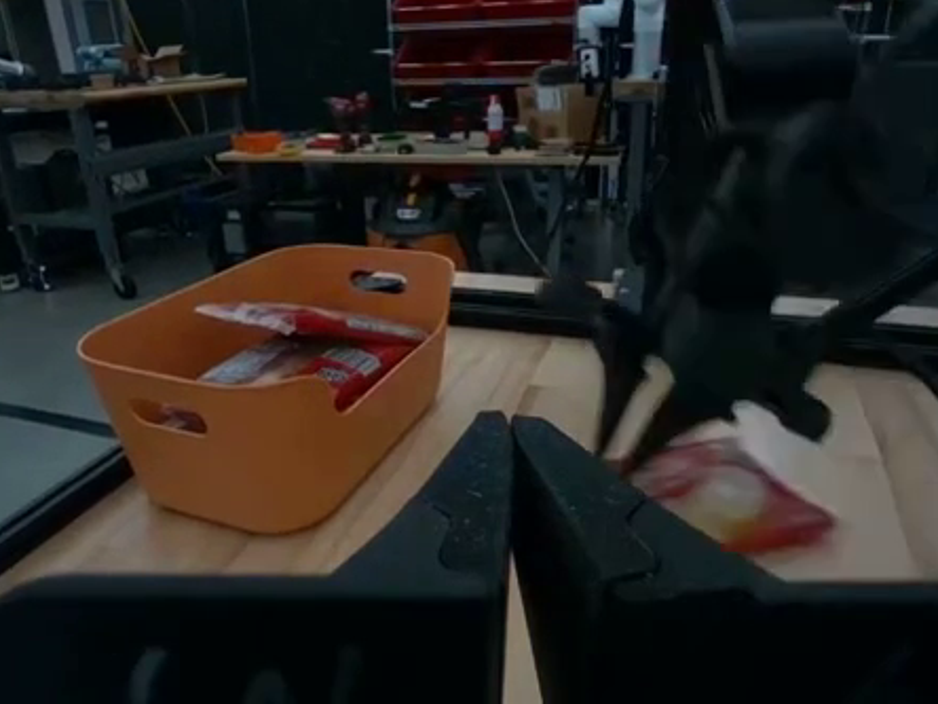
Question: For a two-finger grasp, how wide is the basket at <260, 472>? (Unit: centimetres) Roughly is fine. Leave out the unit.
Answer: 28

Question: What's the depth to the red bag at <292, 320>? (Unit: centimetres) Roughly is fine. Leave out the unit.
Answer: 51

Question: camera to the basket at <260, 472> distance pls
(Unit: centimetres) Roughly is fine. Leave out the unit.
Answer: 43

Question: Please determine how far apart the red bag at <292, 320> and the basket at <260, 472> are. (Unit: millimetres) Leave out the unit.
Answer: 126

